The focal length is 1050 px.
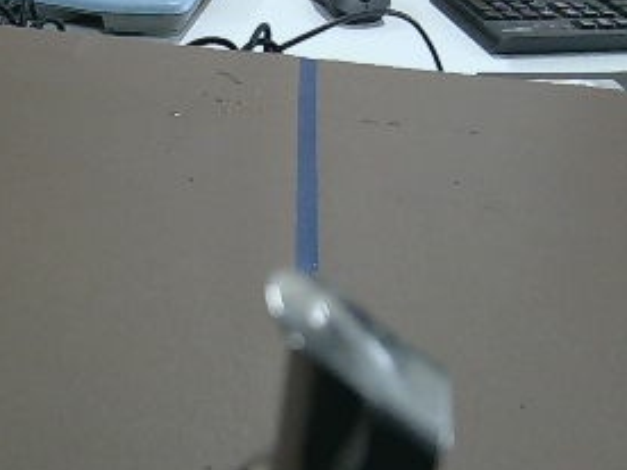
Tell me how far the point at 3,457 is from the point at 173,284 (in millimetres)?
116

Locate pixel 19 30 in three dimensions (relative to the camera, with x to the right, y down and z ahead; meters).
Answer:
(-0.179, -0.125, 0.623)

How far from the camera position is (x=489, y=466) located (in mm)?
371

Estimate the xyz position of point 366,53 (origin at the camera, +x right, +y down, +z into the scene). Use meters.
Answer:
(0.046, -0.159, 0.925)

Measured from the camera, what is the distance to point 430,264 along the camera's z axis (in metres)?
0.473

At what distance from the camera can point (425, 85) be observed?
0.634 metres

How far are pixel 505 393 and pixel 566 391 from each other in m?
0.025

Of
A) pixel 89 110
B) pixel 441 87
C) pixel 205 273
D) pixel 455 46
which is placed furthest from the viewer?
pixel 455 46

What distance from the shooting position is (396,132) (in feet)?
1.886

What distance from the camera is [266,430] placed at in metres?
0.369

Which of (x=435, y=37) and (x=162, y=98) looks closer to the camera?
(x=162, y=98)

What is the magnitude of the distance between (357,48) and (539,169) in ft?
1.304

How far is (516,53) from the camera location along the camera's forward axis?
0.958m

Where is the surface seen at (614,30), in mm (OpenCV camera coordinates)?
(271, -186, 988)

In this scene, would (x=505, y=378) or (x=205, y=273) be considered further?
(x=205, y=273)

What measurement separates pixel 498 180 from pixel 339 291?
140mm

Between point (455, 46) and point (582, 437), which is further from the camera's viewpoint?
point (455, 46)

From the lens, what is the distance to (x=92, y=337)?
39.7cm

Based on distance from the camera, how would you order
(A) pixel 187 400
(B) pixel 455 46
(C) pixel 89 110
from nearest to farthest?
(A) pixel 187 400 < (C) pixel 89 110 < (B) pixel 455 46

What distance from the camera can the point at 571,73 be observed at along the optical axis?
0.934 meters

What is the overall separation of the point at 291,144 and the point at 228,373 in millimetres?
188

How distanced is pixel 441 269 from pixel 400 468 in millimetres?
341

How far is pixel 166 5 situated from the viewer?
2.882 ft
